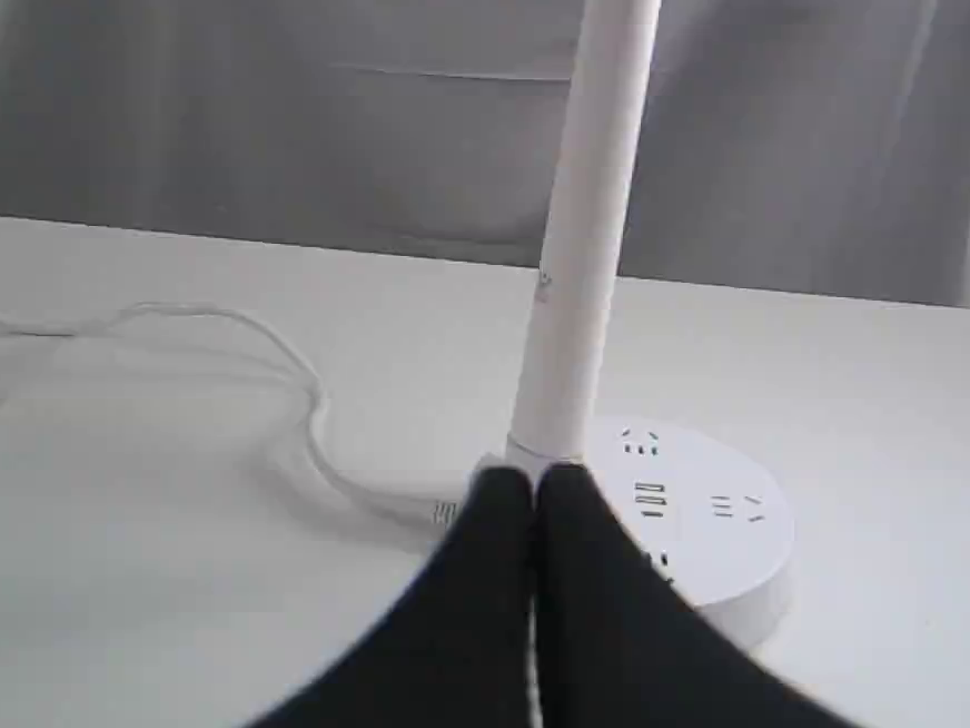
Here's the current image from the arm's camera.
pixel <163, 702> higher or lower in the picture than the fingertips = lower
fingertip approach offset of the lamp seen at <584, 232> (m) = 0.272
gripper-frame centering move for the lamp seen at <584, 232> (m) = right: 0.025, then down: 0.041
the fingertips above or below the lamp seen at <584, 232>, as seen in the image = below
